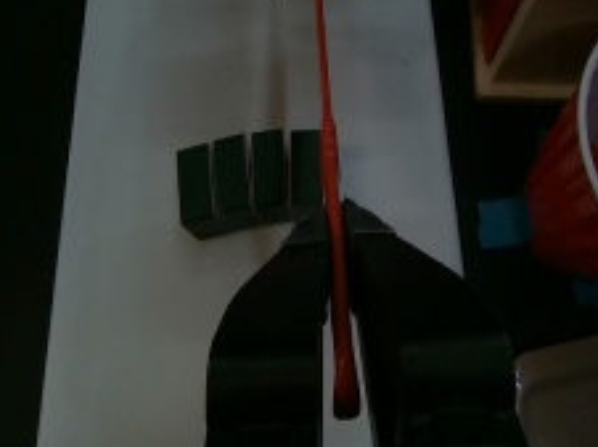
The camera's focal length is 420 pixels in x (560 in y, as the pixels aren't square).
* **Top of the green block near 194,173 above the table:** 4.0cm.
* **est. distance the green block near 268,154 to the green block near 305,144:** 2.3cm.
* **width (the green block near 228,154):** 1.9cm.
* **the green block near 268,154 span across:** 1.9cm.
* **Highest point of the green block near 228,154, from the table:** 4.0cm.
